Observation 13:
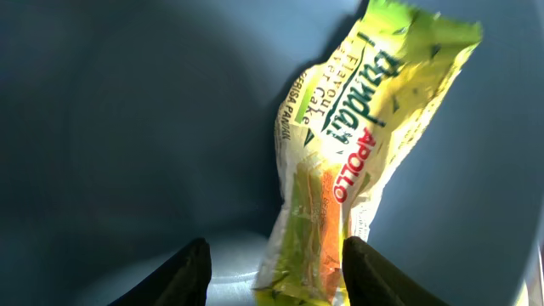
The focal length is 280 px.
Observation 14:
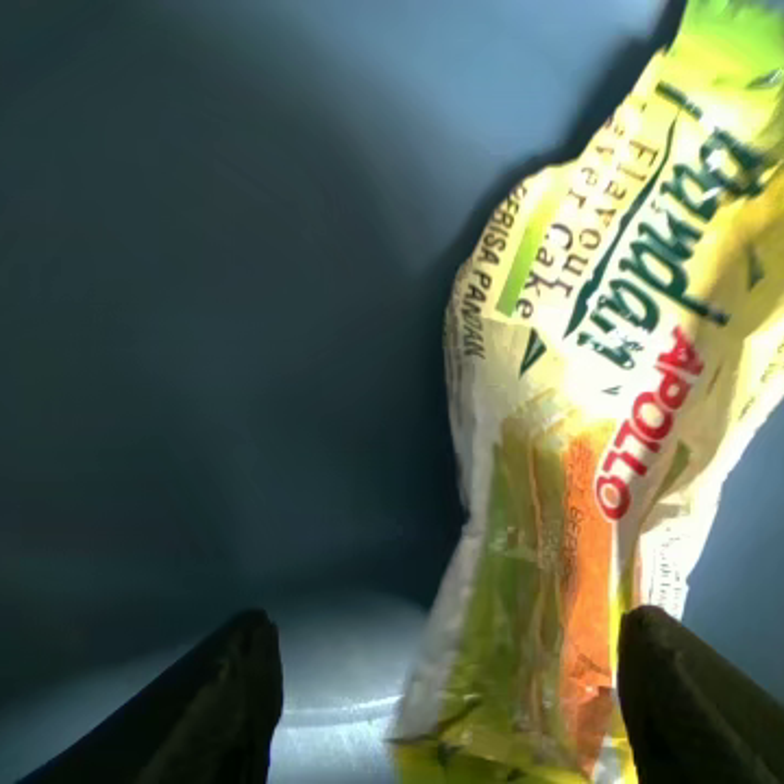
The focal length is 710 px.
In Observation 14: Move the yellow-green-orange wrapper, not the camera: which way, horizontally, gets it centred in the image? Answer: Left.
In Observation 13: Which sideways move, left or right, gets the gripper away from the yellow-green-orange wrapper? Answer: Left.
